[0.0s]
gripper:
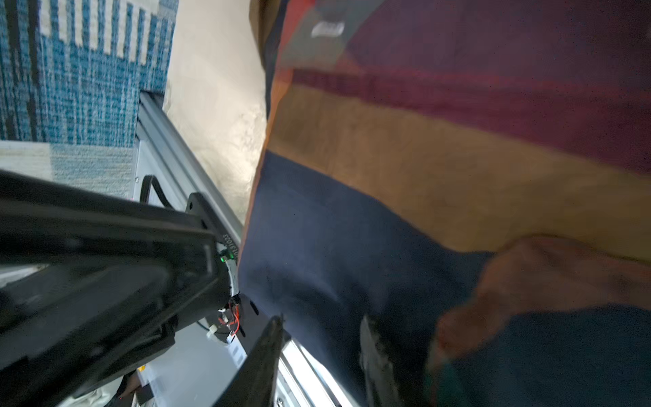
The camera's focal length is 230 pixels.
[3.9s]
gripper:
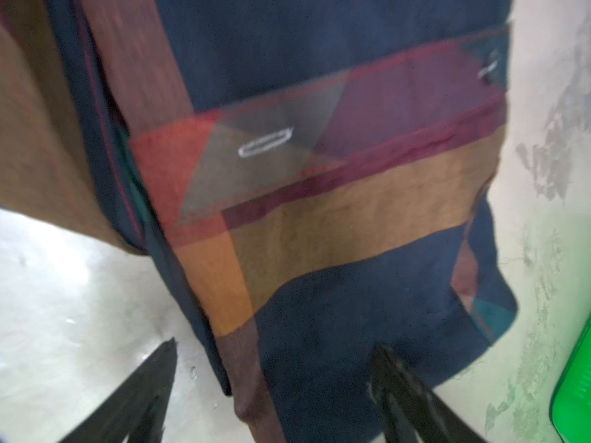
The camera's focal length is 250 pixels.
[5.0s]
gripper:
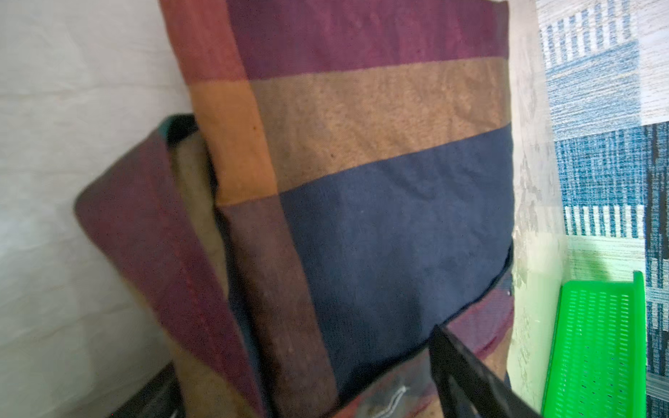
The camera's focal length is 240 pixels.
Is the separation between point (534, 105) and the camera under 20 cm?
No
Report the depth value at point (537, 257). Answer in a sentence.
In this image, the depth of point (537, 257) is roughly 39.0 cm.
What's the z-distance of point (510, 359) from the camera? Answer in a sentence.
The distance from the camera to point (510, 359) is 31.1 cm.
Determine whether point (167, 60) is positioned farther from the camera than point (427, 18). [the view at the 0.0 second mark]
Yes
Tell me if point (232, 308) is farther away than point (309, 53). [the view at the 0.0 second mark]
Yes
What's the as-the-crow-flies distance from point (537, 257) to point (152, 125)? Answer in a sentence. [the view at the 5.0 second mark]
Between point (537, 257) and point (152, 125), the distance is 49.7 cm.
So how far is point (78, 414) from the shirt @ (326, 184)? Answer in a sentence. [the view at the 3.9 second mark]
The Euclidean distance from point (78, 414) to the shirt @ (326, 184) measures 13.6 cm.
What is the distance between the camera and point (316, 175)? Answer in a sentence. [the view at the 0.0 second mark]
Point (316, 175) is at a depth of 10.6 cm.
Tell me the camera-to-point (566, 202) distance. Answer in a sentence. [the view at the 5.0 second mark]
Seen from the camera, point (566, 202) lies at a depth of 53.2 cm.
